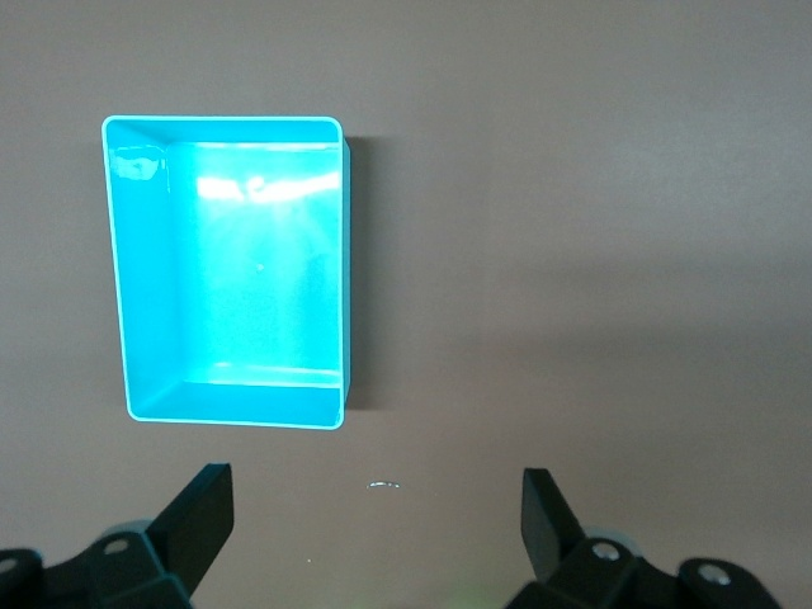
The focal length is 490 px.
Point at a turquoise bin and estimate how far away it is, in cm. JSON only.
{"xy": [230, 206], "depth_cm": 58.8}
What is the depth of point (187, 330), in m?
0.62
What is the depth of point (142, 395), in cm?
55.0
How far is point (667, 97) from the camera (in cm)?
54.4
